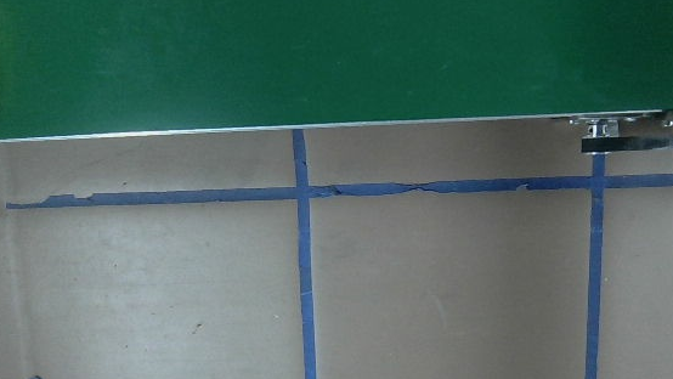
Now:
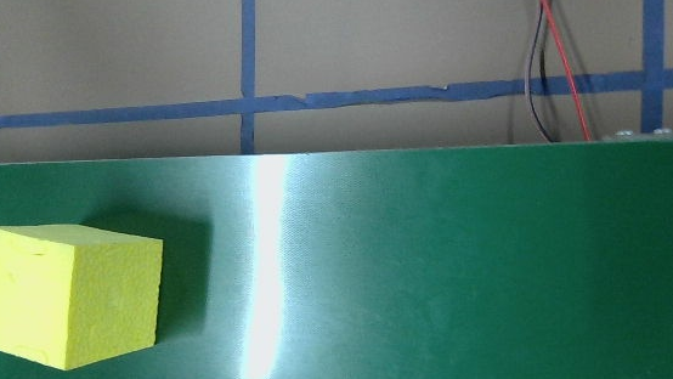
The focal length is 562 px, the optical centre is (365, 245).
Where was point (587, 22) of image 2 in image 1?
out of view
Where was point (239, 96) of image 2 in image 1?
out of view
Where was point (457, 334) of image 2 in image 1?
[508, 14]
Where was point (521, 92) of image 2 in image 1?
out of view
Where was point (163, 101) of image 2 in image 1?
out of view
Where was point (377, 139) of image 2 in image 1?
out of view
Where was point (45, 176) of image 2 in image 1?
out of view
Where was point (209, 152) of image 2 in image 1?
out of view
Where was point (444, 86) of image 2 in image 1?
out of view
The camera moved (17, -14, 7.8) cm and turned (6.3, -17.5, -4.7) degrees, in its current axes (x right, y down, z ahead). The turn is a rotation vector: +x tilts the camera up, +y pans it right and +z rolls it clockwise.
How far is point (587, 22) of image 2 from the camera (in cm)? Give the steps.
Match in image 1: out of view, so can't triangulate
Depth ≈ 29.5 cm
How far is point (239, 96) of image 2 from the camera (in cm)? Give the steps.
Match in image 1: out of view, so can't triangulate
Depth ≈ 36.7 cm
